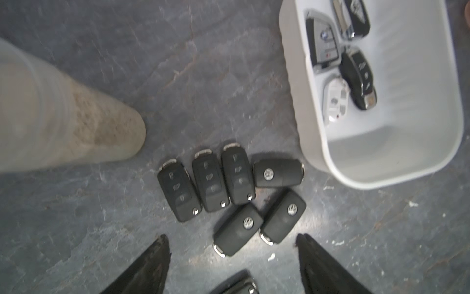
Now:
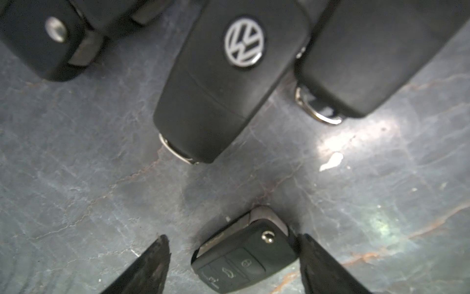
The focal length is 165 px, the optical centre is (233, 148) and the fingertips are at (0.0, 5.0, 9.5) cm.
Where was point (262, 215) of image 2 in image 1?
[247, 281]
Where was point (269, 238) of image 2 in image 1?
[252, 292]
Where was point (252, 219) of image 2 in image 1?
[243, 283]
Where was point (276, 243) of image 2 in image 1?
out of view
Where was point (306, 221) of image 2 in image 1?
[263, 286]
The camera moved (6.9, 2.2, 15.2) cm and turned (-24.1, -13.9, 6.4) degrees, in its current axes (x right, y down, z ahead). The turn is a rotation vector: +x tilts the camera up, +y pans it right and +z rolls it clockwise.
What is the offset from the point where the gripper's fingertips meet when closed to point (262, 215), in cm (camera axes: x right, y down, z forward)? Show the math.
In image 1: (247, 281)
Lens distortion: small
Without the rotation = (247, 281) rotated by (24.1, 13.9, -6.4) degrees = (292, 191)
Disparity in x = 292 - 262 = 30 px
Pixels from centre = 292 - 233 = 59 px
Depth = (focal length * move right - pixels from centre * move ahead) / disparity = (165 * 6.9 - 59 * 15.2) / 30 = (1138.5 - 896.8) / 30 = 241.7 / 30 = 8.1 cm
Right of the camera: about 1.4 cm
Down from the camera: about 3.1 cm
Offset = (right, down, depth) - fingertips = (1.4, 3.1, 8.1) - (0.0, 5.0, 9.5) = (1.4, -1.9, -1.4) cm
If I closed now, would that point be between the fingertips? no
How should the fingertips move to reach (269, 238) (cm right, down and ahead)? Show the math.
In image 1: (252, 292)
Lens distortion: small, but non-square pixels can throw off triangulation
Estimated depth: about 8.1 cm
Right of the camera: about 1.8 cm
Down from the camera: about 4.1 cm
Offset = (right, down, depth) - fingertips = (1.8, 4.1, 8.1) - (0.0, 5.0, 9.5) = (1.8, -0.9, -1.4) cm
If I closed now, would that point be between the fingertips? maybe
